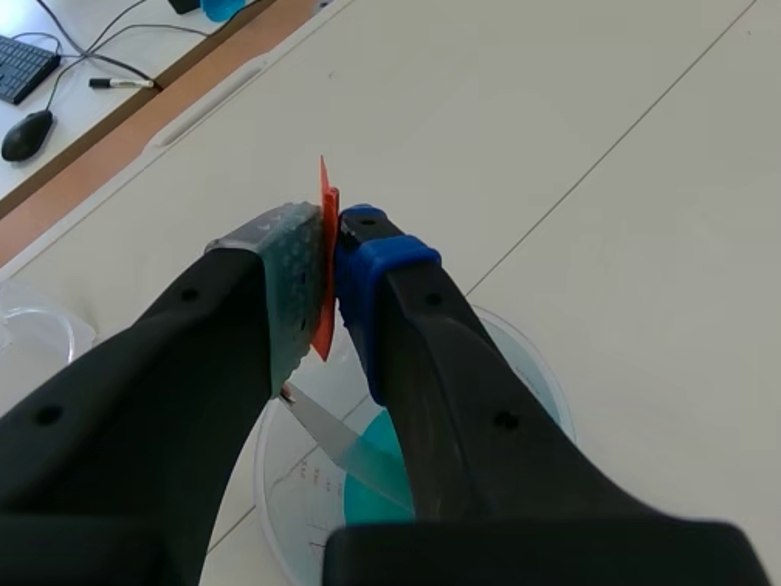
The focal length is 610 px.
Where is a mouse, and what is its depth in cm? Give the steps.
Pixel: (24, 141)
Endpoints: (4, 159), (50, 113)
Span in pixels = √((50 − 4)² + (159 − 113)²) = 65 px
Physical span ≈ 9.6 cm
Depth = focal length × physical span ÷ span in pixels = 610 × 9.6 ÷ 65 = 90.1 cm
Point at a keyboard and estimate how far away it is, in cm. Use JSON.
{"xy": [5, 67], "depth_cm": 107.4}
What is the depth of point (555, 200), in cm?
31.4
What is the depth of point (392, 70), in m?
0.41
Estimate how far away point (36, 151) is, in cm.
89.5
